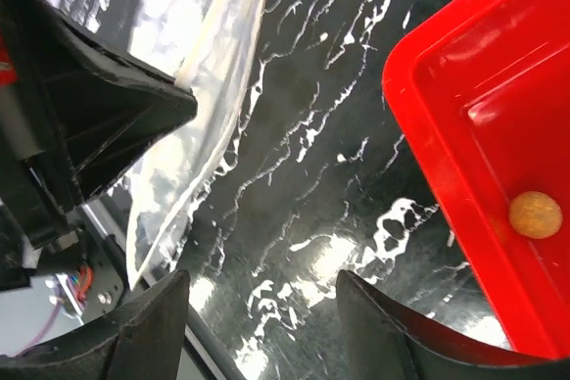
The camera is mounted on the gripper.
[request] How far does the camera sit from the small brown ball at (535, 215)?
[reply] ~18.6 centimetres.
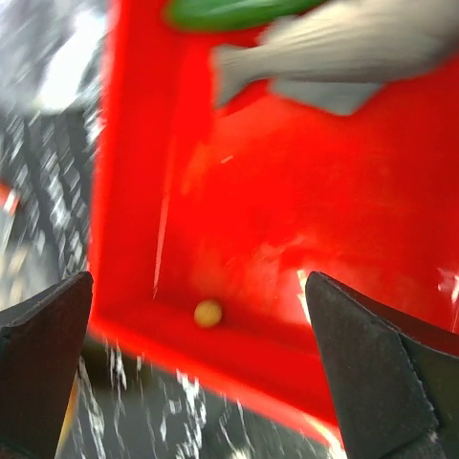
[request] How far does the camera sit from the fish at (327, 57)?
[reply] ~25.3 centimetres.
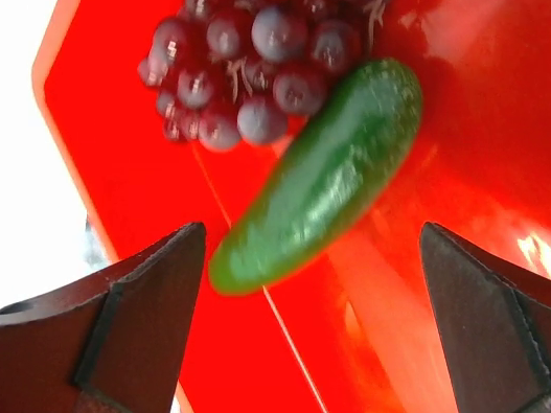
[request] How far does the camera sit from the cucumber at (329, 176)?
[reply] ~16.3 centimetres.
